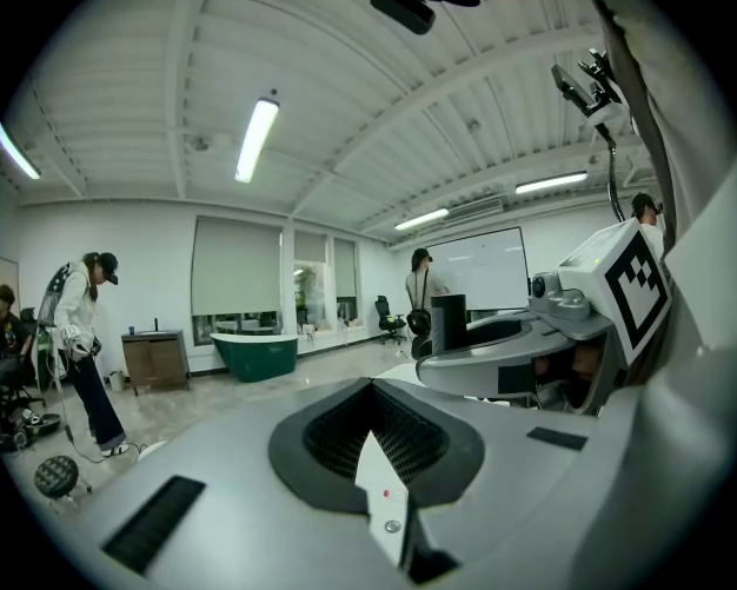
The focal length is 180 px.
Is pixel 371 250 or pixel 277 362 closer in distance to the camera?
pixel 277 362

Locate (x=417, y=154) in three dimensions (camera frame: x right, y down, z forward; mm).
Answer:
(646, -1858, 1946)

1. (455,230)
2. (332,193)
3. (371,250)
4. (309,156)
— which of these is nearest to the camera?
(309,156)

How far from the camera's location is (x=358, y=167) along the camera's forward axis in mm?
2195

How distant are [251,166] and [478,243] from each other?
2.682 metres

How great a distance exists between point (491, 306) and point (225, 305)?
3.801 metres

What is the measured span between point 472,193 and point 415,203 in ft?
3.736

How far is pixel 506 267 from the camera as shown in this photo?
5.408 feet

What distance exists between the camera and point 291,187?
2471 mm

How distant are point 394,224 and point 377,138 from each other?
2.725 metres

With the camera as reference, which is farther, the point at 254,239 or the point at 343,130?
the point at 254,239

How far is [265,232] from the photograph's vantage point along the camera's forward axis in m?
2.965

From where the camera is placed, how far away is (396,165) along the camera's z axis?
7.118 ft

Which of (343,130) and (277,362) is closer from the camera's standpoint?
(343,130)

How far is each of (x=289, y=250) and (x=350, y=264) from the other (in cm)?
156.6

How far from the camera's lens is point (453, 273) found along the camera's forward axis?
2.071 metres

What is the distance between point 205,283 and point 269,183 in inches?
72.94

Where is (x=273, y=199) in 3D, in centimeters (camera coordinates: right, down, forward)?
(-167.8, -168.8, 270.6)

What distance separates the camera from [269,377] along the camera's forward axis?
2234mm

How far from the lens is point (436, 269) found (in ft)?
7.283

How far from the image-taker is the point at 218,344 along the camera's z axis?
1.857 metres

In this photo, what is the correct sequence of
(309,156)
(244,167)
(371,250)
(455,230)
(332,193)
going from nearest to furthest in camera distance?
(244,167) → (309,156) → (332,193) → (455,230) → (371,250)

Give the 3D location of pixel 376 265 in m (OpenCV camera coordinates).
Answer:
(0.212, -0.815, 4.852)
